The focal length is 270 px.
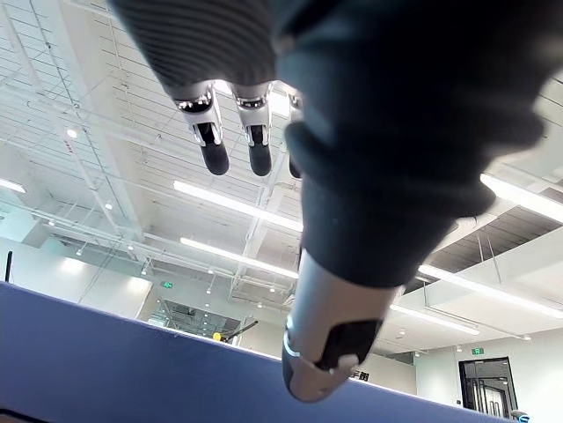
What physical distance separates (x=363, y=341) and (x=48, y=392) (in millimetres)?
161

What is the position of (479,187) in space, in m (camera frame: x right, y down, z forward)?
(0.035, -0.006, 0.049)

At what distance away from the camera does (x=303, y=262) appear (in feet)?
0.207

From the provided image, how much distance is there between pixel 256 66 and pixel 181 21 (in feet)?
0.072

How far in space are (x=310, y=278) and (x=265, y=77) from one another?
0.195ft

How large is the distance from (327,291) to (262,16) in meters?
0.064

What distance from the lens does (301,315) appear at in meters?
0.070

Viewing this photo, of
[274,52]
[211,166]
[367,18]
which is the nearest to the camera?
[367,18]

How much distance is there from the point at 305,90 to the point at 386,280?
0.136ft

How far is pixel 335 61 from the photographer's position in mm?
43

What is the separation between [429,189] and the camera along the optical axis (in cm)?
4.5

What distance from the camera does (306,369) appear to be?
0.076 metres

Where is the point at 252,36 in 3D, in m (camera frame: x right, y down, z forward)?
(-0.009, -0.045, 0.065)

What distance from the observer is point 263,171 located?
0.218m

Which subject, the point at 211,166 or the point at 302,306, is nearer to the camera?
the point at 302,306

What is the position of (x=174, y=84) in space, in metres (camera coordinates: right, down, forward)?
(-0.033, -0.039, 0.077)

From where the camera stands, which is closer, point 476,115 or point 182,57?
point 476,115

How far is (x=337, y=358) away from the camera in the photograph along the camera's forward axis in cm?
7.2

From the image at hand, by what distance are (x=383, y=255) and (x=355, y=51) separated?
35mm

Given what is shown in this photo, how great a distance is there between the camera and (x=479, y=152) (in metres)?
0.045

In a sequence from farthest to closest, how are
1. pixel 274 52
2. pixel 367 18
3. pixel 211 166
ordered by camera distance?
1. pixel 211 166
2. pixel 274 52
3. pixel 367 18

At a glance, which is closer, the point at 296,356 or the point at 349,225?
the point at 349,225

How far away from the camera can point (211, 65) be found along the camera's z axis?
0.071m
